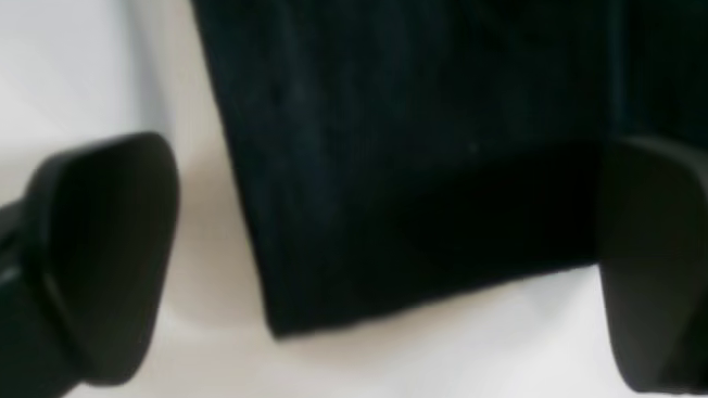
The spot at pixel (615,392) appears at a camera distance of 0.118 m.
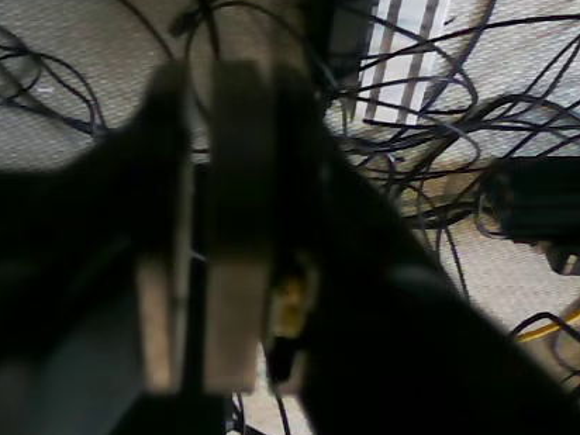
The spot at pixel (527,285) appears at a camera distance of 0.981 m.
